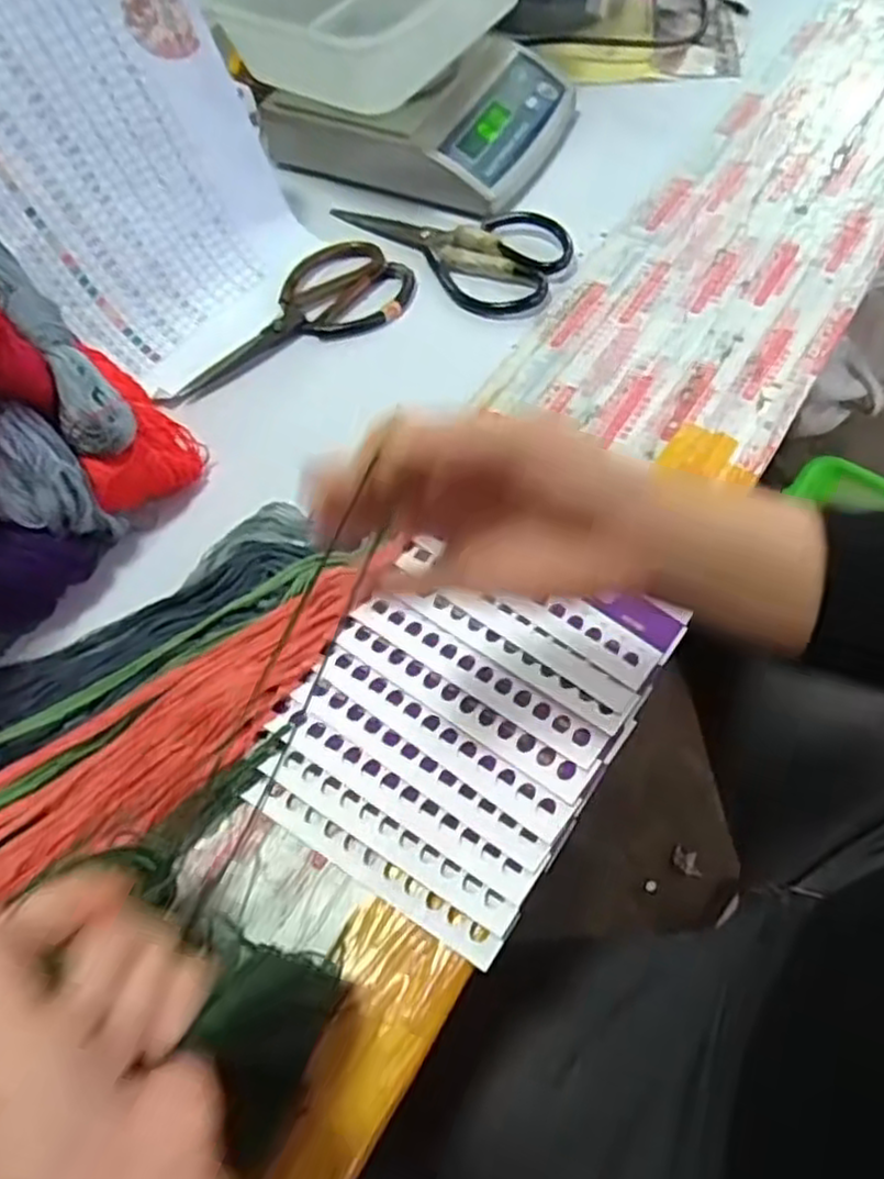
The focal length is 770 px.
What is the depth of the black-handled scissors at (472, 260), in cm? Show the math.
Opposite edges: (344, 222), (558, 224)
Physical size across the line of sight ≈ 17.9 cm
Size in pixels = sqrt((558 - 344)^2 + (224 - 222)^2) = 214 px
Depth = focal length * physical size / size in pixels = 770 * 17.9 / 214 = 64.4 cm
